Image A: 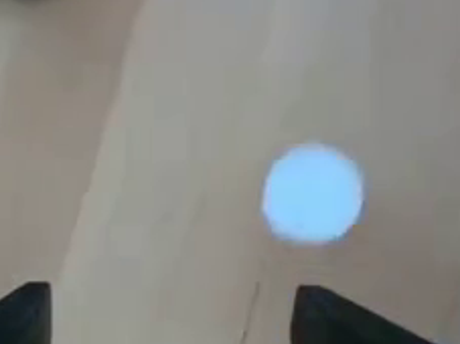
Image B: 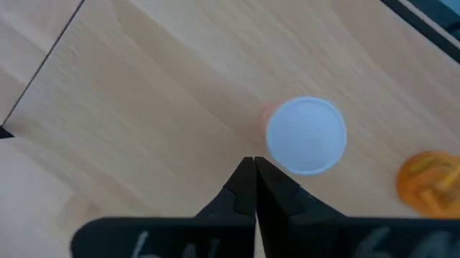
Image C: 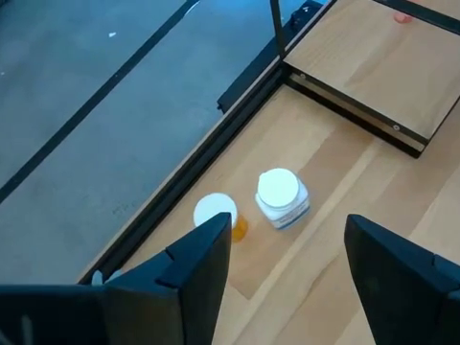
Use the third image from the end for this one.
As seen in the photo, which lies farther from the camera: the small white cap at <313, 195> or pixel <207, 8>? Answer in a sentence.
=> Of the small white cap at <313, 195> and pixel <207, 8>, the one with the larger depth is pixel <207, 8>.
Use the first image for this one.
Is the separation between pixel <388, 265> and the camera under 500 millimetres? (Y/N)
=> Y
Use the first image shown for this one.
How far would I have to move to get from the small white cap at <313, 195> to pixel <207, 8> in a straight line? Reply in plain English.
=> Straight-line distance, the small white cap at <313, 195> to pixel <207, 8>: 104 millimetres.
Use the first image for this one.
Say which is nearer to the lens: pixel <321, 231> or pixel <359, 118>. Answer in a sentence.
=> Looking at pixel <321, 231> and pixel <359, 118>, the camera sits closer to pixel <321, 231>.
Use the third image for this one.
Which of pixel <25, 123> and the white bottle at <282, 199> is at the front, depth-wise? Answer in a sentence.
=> Measured from the camera, the closer of pixel <25, 123> and the white bottle at <282, 199> is the white bottle at <282, 199>.
